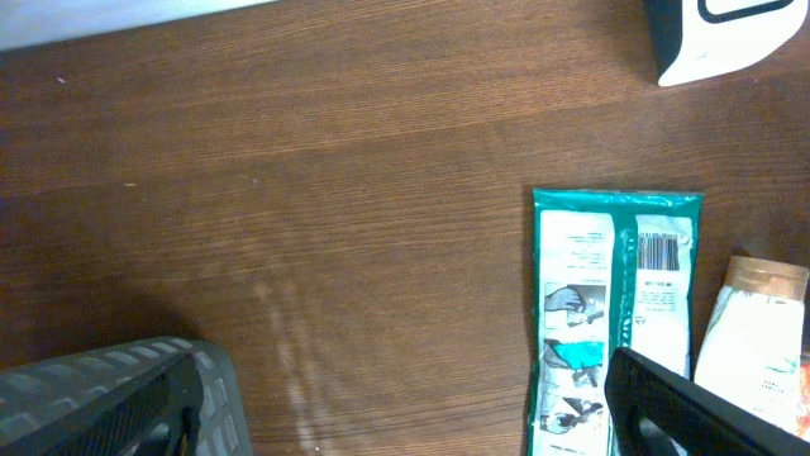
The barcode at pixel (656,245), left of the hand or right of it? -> right
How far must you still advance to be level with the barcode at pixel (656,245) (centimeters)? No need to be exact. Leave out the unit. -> 23
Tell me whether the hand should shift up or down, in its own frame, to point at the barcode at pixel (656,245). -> down
